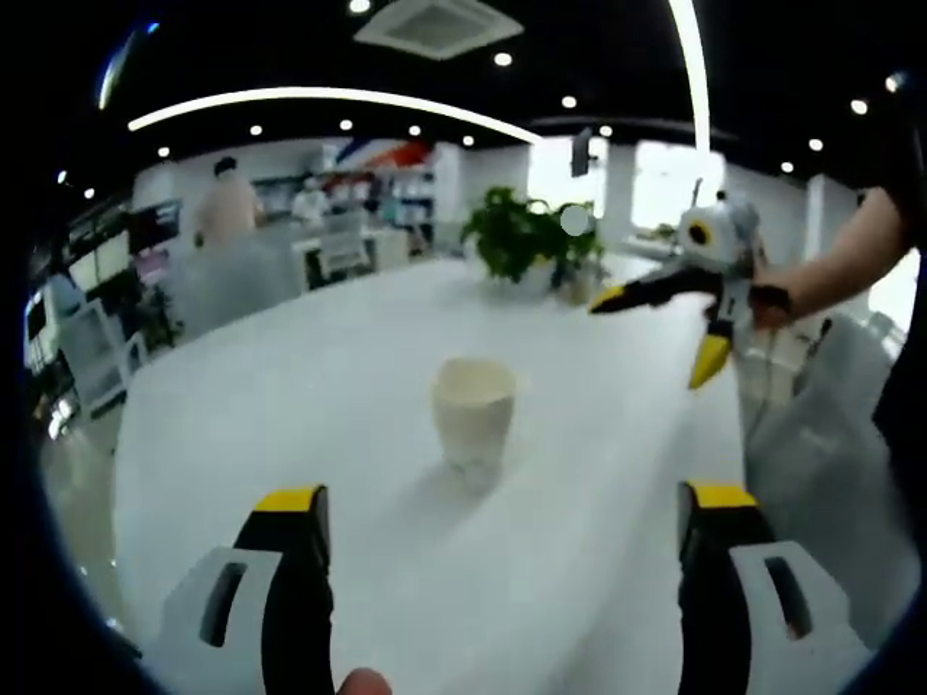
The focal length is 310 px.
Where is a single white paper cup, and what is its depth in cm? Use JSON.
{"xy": [472, 413], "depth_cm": 23.6}
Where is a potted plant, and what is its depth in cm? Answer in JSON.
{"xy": [519, 239], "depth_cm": 72.6}
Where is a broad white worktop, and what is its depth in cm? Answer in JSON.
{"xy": [290, 420], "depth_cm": 35.3}
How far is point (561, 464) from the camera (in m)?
0.319
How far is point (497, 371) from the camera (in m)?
0.278
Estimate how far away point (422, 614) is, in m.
0.167
